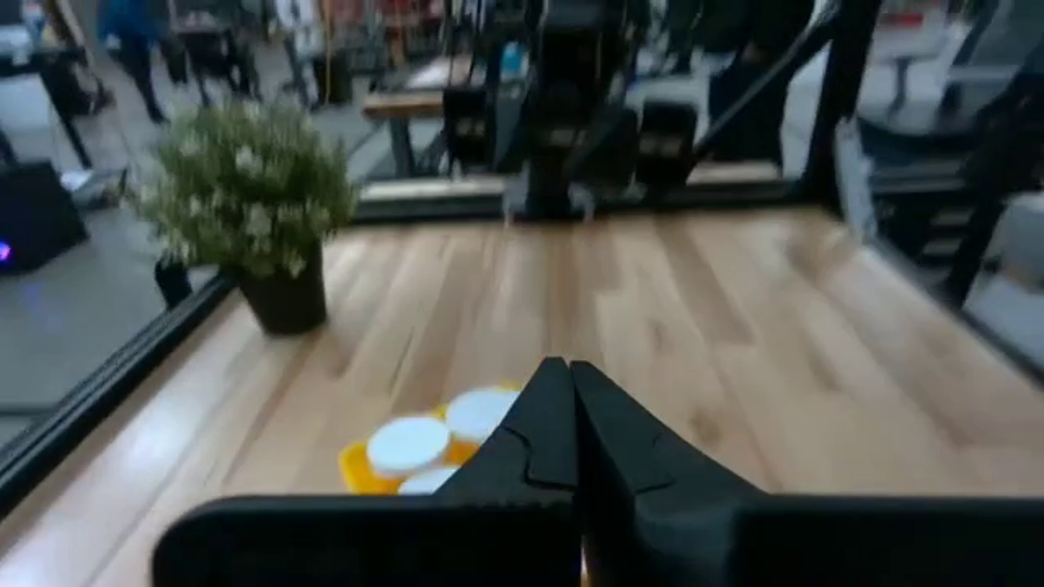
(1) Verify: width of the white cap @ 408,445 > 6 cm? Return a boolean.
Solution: False
